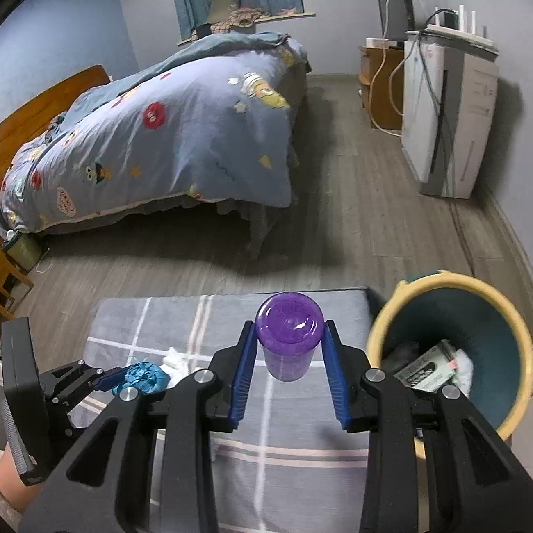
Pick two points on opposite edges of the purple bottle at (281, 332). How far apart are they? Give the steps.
Actual size: about 3.0 cm
Edge pixels: (255, 321), (315, 348)
Apparent size = sqrt((315 - 255)^2 + (348 - 321)^2) = 66 px
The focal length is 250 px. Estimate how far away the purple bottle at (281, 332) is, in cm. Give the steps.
Depth = focal length * actual size / apparent size = 250 * 3.0 / 66 = 11.4 cm
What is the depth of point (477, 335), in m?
0.33
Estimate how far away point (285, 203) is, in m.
0.62
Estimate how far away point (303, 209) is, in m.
0.85
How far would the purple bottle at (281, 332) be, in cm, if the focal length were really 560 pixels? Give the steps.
Depth = focal length * actual size / apparent size = 560 * 3.0 / 66 = 25.5 cm
